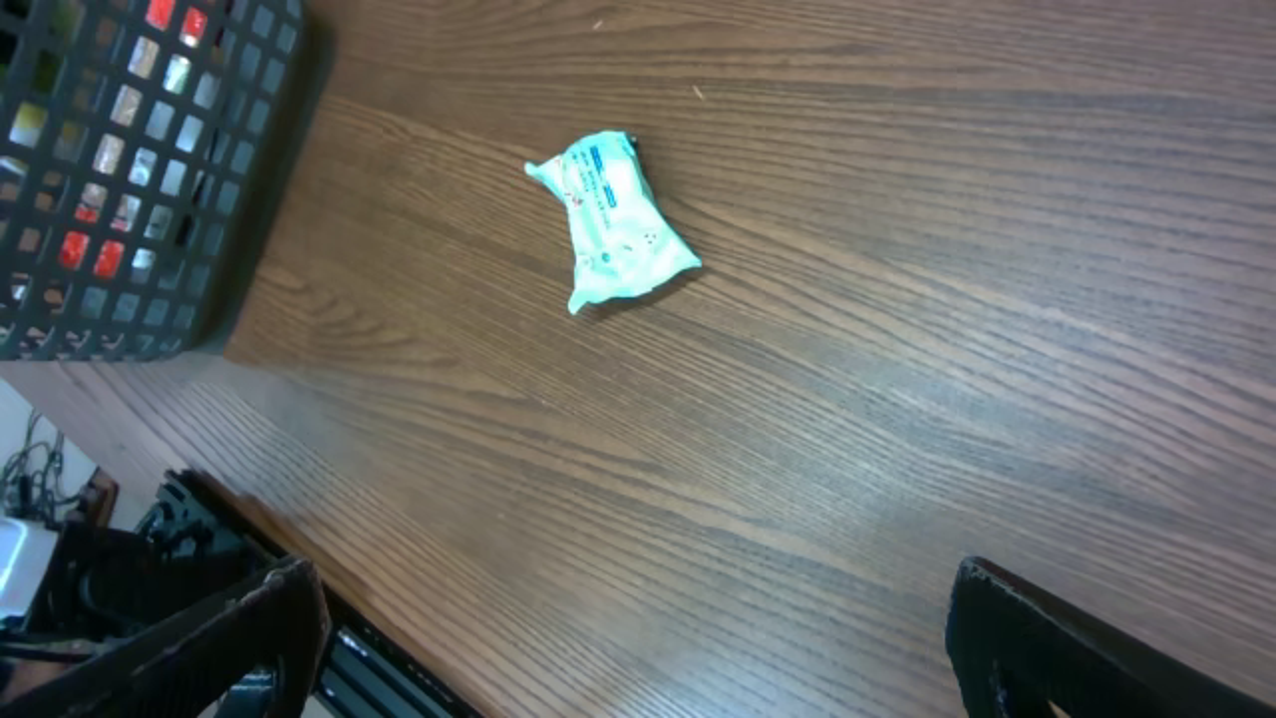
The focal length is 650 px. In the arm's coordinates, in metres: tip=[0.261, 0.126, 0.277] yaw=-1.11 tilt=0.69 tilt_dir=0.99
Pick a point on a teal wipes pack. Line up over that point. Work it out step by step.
Teal wipes pack: at (631, 250)
Spot straight below the gripper: (836, 492)
Offset right in the image ≈ -0.113 m
Offset up in the image ≈ 0.145 m
Image right, in the arm's axes = (cos(yaw), sin(yaw)) = (cos(-1.11), sin(-1.11)) = (0.445, -0.896)
Image up, in the arm's axes = (-sin(yaw), cos(yaw)) = (0.896, 0.445)
Move = offset right · image right + offset up · image up = -0.113 · (0.445, -0.896) + 0.145 · (0.896, 0.445) = (0.080, 0.166) m
Goal = tip + move = (0.261, 0.126) + (0.080, 0.166) = (0.341, 0.292) m
Distance to move = √(0.080² + 0.166²) = 0.184 m
Lined up to begin with (within 0.02 m)? 0.184 ≥ 0.02, so no
